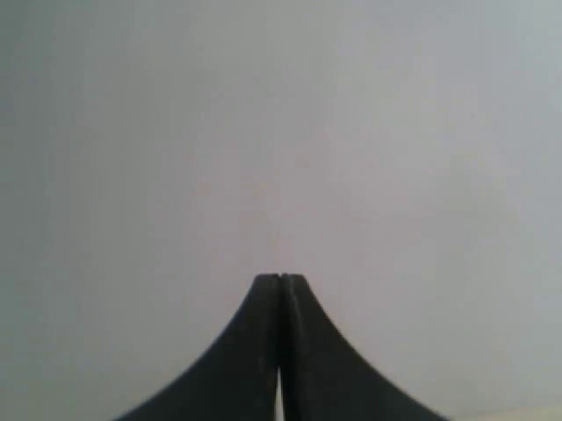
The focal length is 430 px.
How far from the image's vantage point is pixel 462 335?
75.5cm

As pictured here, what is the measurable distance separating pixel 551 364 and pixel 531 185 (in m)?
0.33

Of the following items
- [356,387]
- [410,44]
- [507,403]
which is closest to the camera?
[356,387]

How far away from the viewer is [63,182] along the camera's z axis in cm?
66.4

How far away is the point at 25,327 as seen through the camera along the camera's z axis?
0.67 meters

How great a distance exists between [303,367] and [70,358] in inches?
28.71

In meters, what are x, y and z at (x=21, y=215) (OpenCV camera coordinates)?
(-0.390, 0.037, 0.661)

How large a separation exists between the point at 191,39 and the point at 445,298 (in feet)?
1.97

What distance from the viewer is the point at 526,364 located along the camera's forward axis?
773mm

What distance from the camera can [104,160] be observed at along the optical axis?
2.198ft

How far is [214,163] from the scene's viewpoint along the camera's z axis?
27.16 inches

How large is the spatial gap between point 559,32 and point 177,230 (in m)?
0.72

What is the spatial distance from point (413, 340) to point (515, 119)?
1.363 feet

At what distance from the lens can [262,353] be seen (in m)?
0.08

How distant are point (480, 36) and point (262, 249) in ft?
1.66

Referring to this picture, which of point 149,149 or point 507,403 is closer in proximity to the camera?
point 149,149

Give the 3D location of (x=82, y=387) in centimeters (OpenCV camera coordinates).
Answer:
(-30.8, 30.9, 68.6)

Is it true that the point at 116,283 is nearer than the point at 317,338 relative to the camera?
No

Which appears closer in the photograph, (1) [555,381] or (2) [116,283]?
(2) [116,283]

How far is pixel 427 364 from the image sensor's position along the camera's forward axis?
0.75 m

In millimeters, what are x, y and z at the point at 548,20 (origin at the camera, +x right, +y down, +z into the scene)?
(456, -289, 739)

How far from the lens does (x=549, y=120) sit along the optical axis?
75.0 centimetres

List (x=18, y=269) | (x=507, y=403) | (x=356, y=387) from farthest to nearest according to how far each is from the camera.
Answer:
(x=507, y=403)
(x=18, y=269)
(x=356, y=387)
